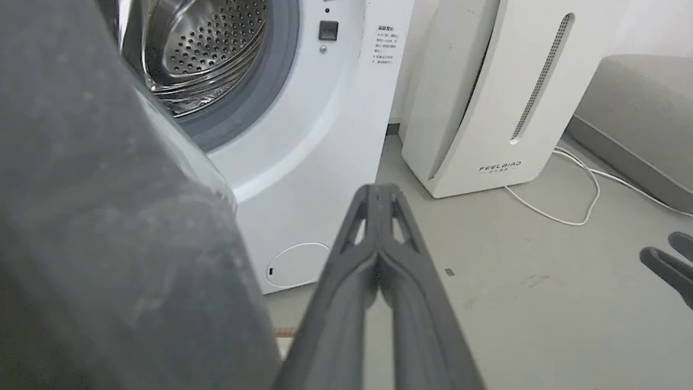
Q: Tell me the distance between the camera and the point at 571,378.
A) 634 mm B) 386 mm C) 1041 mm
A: A
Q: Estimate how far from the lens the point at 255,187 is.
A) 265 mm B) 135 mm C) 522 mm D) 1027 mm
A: C
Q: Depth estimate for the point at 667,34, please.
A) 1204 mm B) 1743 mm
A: A
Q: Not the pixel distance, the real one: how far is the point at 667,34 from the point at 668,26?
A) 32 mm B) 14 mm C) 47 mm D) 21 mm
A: A
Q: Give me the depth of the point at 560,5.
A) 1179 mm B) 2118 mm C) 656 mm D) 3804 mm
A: C
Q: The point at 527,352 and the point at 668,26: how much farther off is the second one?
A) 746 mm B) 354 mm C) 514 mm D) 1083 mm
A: C
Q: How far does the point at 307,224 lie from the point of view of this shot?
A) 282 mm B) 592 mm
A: B
